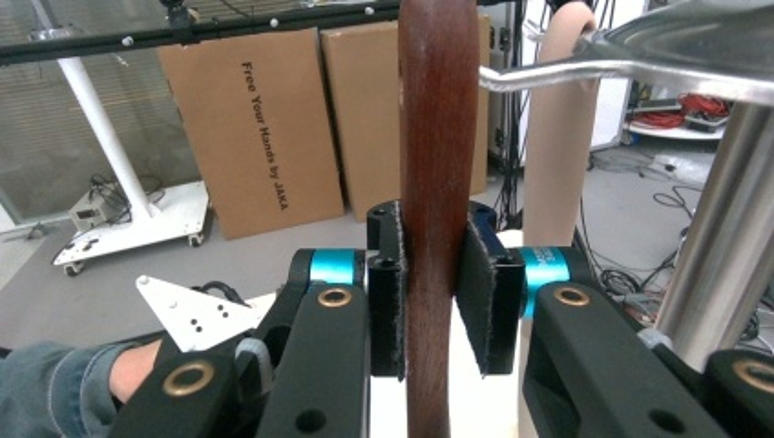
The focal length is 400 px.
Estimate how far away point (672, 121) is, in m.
2.442
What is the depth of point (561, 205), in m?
0.135
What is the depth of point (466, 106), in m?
0.079
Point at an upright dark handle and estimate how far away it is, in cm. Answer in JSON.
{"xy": [439, 110], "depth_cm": 7.8}
